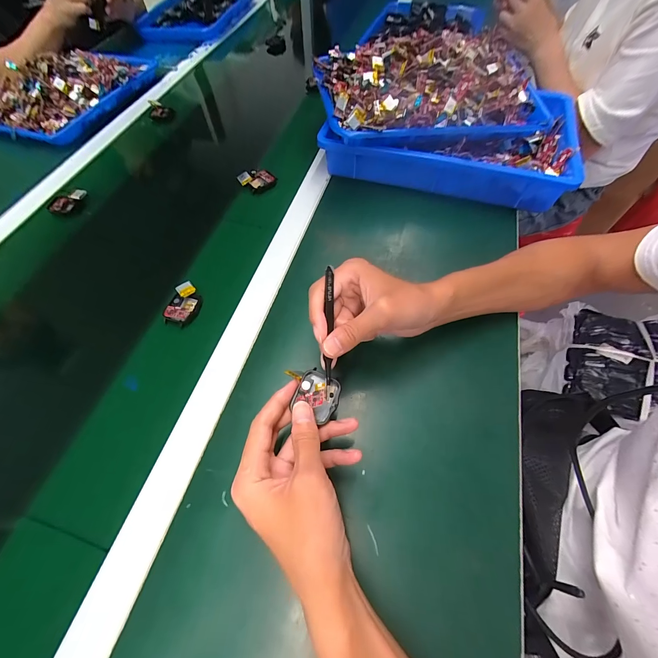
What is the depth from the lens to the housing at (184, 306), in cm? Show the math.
Edge pixels: (188, 280), (167, 322)
True span across the view ~ 6.0 cm
Span in pixels = sqrt((188 - 167)**2 + (322 - 280)**2) = 47 px
Focal length ~ 300 px
Distance from the camera = focal length * true span / span in pixels = 300 * 6.0 / 47 = 38.3 cm
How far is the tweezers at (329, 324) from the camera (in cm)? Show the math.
Edge pixels: (329, 266), (327, 400)
True span across the view ~ 11.8 cm
Span in pixels = sqrt((329 - 327)**2 + (400 - 266)**2) = 134 px
Distance from the camera = focal length * true span / span in pixels = 300 * 11.8 / 134 = 26.4 cm
